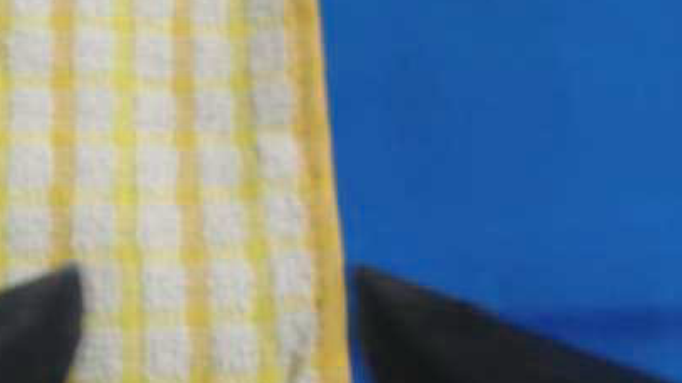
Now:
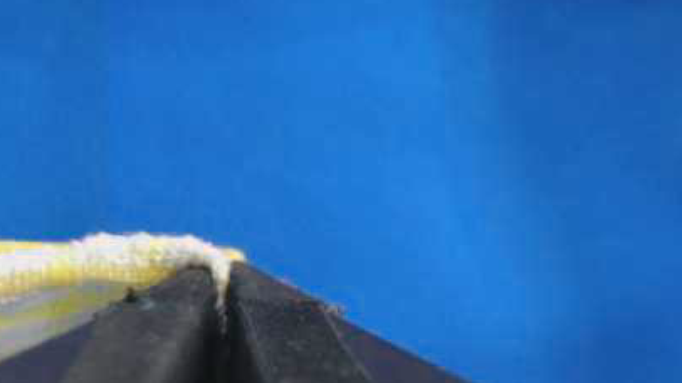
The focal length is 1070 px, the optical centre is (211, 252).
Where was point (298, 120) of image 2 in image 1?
out of view
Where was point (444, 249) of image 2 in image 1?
out of view
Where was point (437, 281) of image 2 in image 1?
out of view
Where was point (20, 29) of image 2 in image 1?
out of view
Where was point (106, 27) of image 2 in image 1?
out of view
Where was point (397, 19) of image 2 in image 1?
out of view
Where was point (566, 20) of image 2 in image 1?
out of view
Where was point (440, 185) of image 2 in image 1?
out of view
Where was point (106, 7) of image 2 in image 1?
out of view
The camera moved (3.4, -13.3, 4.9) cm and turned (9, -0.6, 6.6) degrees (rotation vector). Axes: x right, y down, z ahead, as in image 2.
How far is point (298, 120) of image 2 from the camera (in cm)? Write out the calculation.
Same point in image 1: out of view, so can't triangulate
Depth ~ 28.8 cm
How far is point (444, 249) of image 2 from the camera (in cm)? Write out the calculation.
Same point in image 1: out of view, so can't triangulate
Depth ~ 27.5 cm
